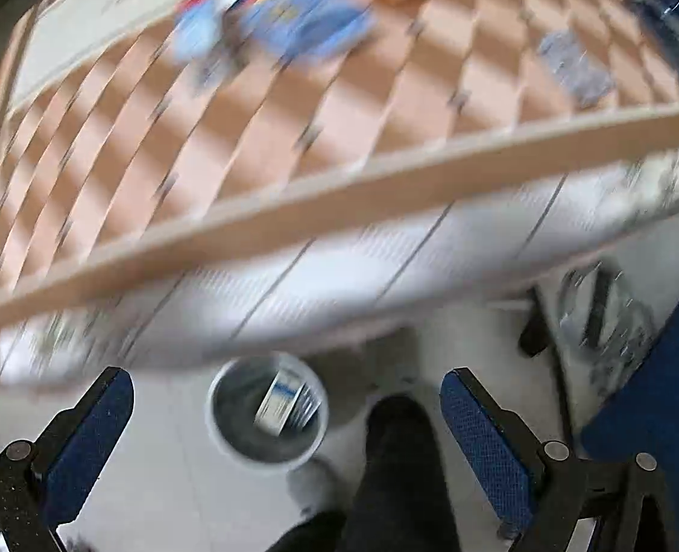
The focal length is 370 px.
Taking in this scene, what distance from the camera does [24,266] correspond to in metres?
0.281

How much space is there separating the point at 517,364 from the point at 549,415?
19.2 cm

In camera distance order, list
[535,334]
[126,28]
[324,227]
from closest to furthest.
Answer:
1. [324,227]
2. [126,28]
3. [535,334]

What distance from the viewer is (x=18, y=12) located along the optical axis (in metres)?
1.483

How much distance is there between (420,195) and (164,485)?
1.160 m

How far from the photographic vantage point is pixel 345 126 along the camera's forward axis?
0.262m

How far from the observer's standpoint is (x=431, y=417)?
90.8 centimetres

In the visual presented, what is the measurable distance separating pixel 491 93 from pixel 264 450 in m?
0.764

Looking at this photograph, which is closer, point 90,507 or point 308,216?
point 308,216

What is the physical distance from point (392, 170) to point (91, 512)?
1.506m

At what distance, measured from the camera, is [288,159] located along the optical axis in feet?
0.862

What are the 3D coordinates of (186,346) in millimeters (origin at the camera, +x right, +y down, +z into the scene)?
(-113, 54, 258)

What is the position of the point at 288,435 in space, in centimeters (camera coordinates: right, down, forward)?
(-10.9, 37.1, 80.1)

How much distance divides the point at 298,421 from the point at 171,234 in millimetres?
654

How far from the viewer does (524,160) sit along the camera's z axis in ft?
0.799

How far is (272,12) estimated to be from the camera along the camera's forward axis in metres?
0.279

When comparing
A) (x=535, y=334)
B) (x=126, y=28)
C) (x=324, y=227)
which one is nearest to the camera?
(x=324, y=227)

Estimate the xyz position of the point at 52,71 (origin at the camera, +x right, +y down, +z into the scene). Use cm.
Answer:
(-36.6, -27.2, 32.2)

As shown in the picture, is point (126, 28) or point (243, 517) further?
point (243, 517)

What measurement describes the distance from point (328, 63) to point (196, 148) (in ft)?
0.430

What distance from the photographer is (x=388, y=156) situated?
0.837 feet

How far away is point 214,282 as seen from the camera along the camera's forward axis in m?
0.254

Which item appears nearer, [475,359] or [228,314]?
[228,314]
